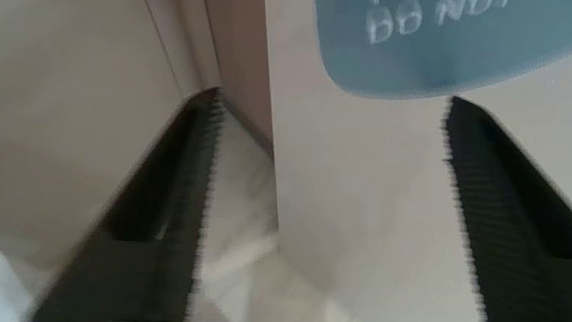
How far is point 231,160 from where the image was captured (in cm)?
108.8

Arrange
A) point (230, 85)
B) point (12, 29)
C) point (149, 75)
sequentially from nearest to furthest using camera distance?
point (12, 29)
point (149, 75)
point (230, 85)

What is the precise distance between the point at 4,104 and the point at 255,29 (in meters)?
0.376

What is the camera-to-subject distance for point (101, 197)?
0.930 metres

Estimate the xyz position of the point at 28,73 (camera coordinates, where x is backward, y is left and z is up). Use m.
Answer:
(-0.576, 0.321, 0.109)

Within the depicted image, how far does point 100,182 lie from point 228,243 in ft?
0.944

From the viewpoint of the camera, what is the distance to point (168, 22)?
701mm

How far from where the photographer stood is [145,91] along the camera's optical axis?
784 mm

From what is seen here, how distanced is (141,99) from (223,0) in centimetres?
21.7

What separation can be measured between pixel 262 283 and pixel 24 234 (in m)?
0.449

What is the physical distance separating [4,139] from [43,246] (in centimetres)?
35.9

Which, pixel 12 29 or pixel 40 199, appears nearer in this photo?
pixel 12 29

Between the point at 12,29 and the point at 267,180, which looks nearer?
the point at 12,29

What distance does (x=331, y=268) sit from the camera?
794 millimetres

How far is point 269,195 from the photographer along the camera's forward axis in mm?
1052

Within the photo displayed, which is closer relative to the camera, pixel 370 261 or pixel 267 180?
pixel 370 261

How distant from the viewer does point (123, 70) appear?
27.68 inches

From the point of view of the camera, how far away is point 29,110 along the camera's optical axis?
2.052ft

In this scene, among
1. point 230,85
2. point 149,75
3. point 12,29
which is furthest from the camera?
point 230,85

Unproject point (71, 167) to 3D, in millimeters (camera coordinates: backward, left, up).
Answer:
(-795, 363, -10)

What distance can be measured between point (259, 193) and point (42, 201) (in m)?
0.435

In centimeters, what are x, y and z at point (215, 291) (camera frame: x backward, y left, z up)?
(-96.5, 14.3, -26.1)

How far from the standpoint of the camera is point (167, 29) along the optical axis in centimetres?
71.3
